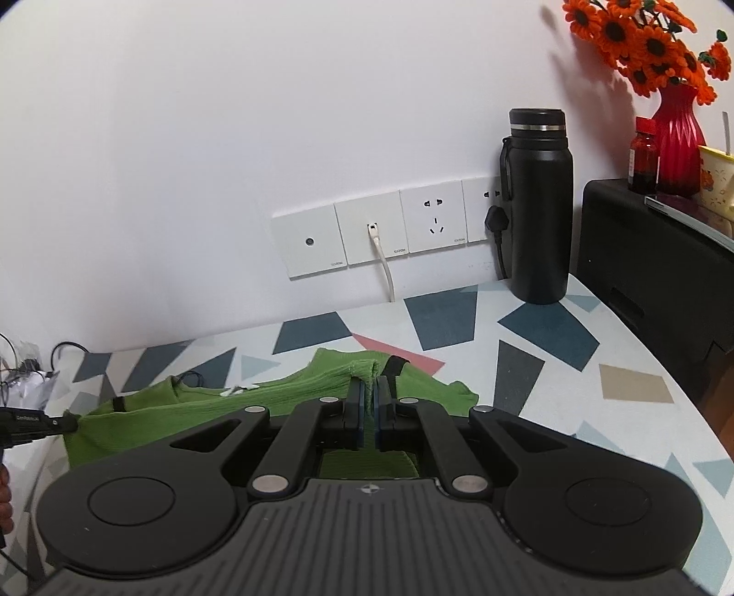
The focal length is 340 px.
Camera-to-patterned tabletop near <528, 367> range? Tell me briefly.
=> Somewhere near 323 millimetres.
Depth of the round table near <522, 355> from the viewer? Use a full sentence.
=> I can't answer that: there isn't a round table in the photo.
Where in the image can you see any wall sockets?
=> <390, 234>
